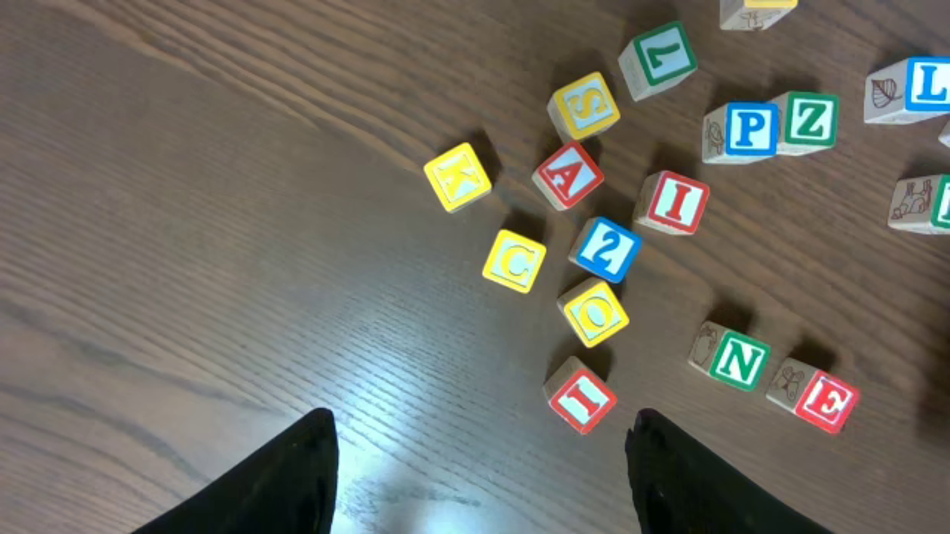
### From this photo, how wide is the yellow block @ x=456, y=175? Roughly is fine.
3 cm.

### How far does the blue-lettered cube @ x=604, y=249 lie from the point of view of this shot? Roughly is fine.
28 cm.

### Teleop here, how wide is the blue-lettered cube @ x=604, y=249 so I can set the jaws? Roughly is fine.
3 cm.

